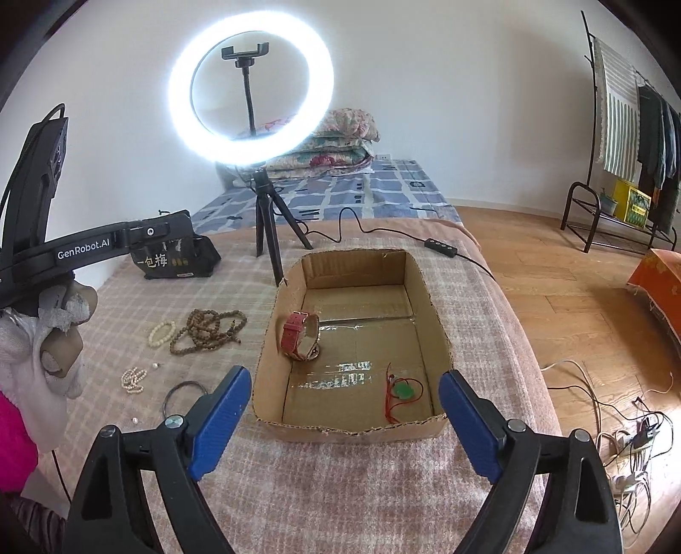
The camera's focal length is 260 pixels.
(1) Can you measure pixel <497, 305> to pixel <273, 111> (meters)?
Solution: 1.654 metres
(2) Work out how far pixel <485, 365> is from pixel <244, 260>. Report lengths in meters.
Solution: 0.487 metres
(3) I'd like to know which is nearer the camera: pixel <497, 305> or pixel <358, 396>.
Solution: pixel <358, 396>
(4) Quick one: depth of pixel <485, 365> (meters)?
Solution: 0.275 metres
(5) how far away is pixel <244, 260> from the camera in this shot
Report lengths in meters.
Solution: 0.531 metres
